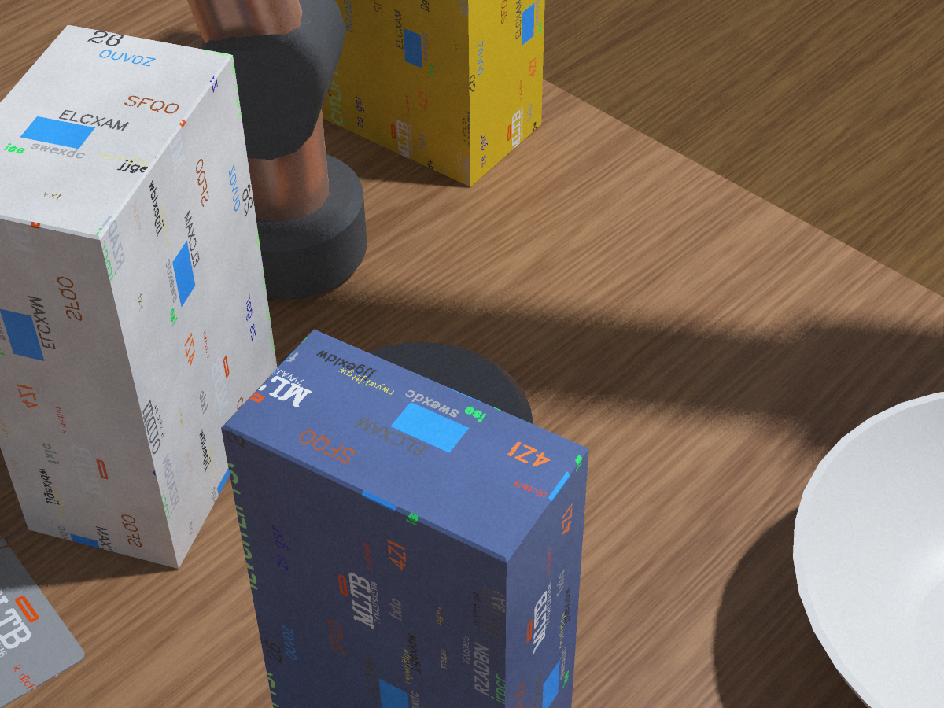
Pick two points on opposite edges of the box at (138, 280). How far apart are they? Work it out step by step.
Physical span ≈ 18.6 cm
Endpoints: (138, 38), (138, 558)
Apparent span = 558 - 38 = 520 px
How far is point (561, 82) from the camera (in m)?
2.004
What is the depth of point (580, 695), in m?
0.533
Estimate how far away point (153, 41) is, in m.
0.525
